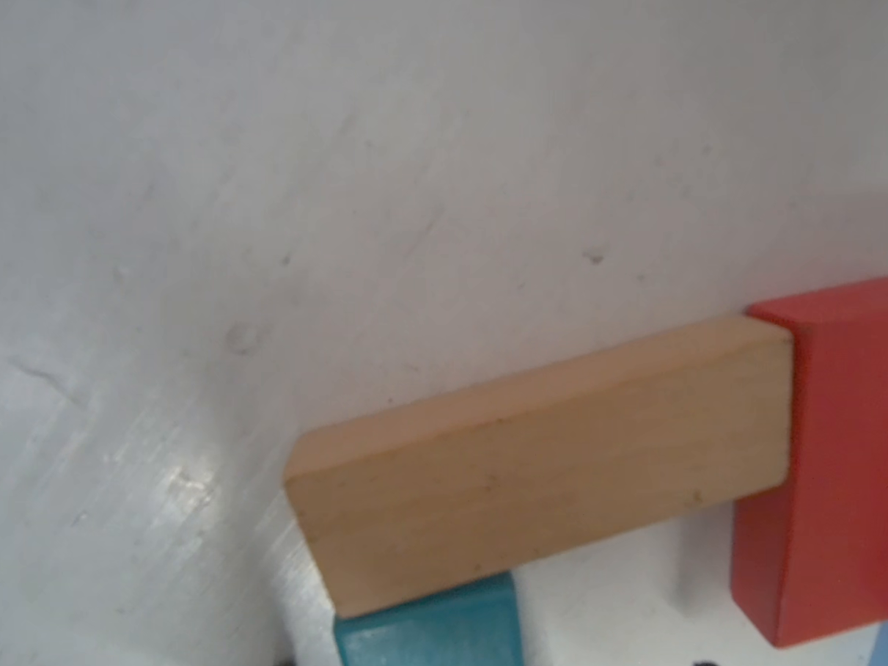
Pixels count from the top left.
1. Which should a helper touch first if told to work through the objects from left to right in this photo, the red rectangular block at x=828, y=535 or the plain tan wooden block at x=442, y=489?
The plain tan wooden block
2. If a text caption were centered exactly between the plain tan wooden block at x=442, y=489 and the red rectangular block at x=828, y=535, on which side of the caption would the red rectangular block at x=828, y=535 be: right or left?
Right
